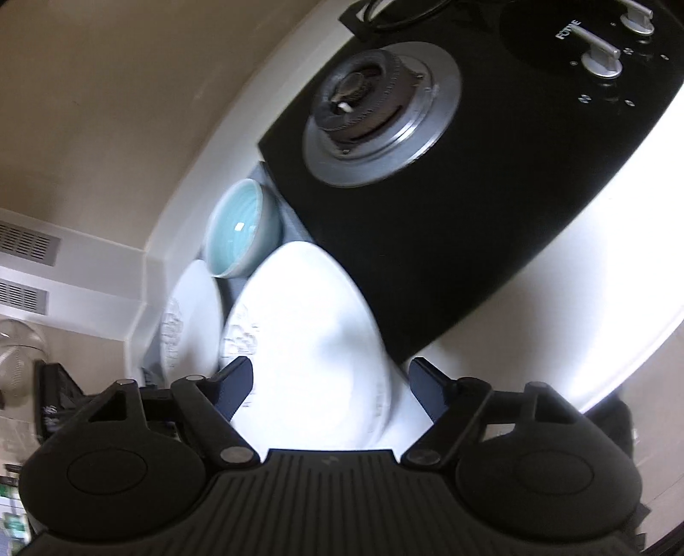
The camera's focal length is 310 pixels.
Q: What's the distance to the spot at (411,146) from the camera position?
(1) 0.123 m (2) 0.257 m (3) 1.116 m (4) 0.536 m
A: (2) 0.257 m
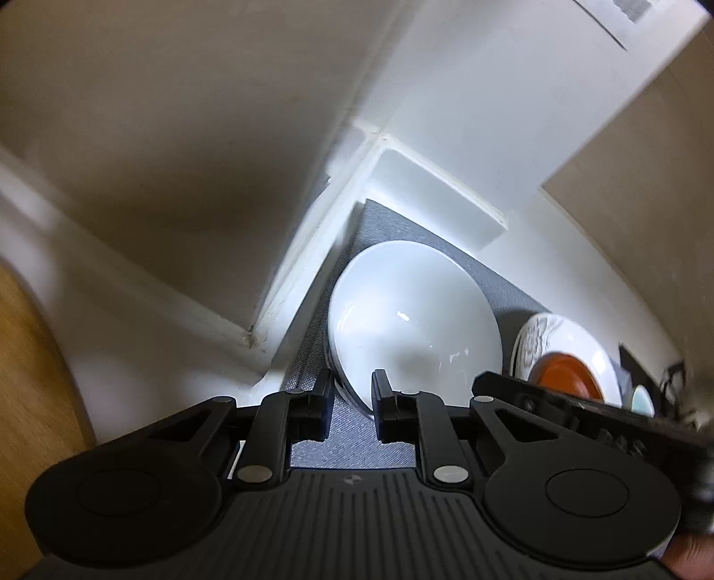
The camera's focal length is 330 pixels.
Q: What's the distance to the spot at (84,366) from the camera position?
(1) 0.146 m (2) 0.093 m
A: (1) 0.146 m
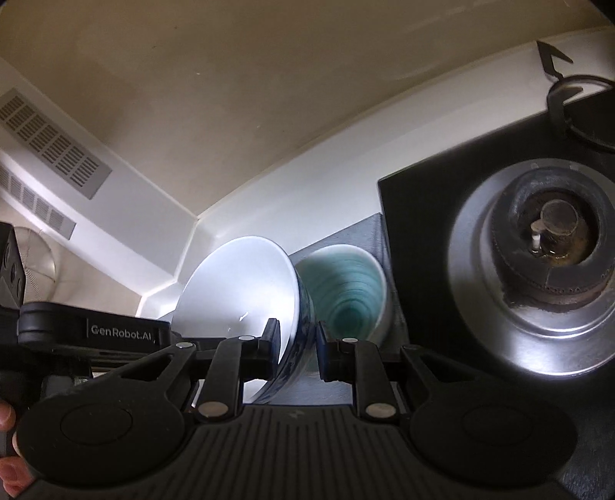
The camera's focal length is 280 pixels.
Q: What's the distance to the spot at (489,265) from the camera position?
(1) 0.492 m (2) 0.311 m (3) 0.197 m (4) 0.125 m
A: (3) 0.197 m
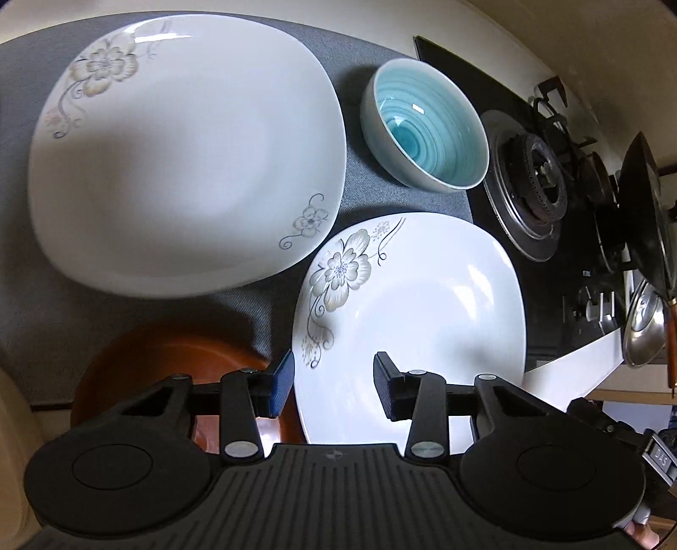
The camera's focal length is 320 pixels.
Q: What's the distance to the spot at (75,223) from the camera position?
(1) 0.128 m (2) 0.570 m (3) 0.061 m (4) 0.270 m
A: (1) 0.128 m
